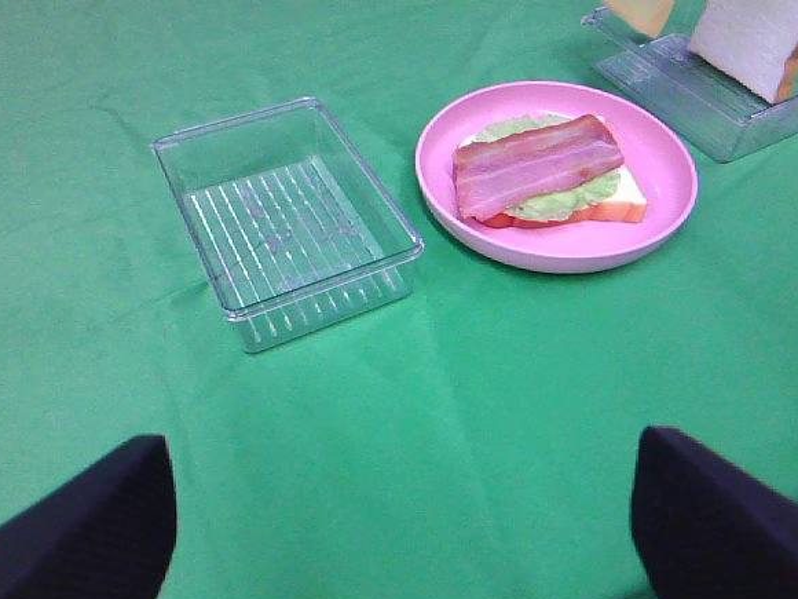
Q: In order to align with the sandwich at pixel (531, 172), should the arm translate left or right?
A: right
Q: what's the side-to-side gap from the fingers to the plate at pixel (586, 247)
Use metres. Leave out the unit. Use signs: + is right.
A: 0.141
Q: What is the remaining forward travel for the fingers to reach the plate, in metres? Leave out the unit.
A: 0.375
